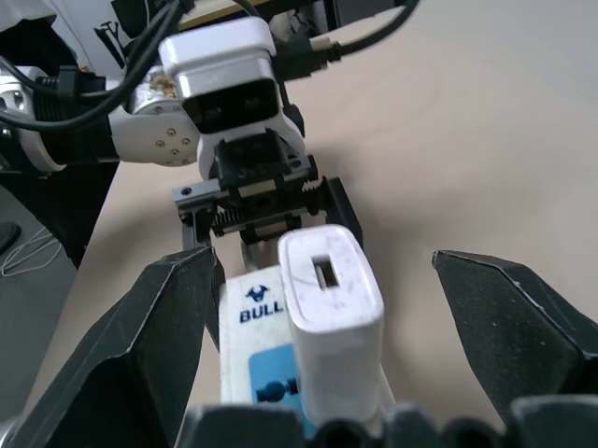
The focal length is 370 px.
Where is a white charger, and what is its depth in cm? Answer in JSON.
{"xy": [334, 307], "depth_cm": 9.7}
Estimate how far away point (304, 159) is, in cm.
19.5
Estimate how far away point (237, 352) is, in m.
0.148
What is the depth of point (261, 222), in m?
0.214
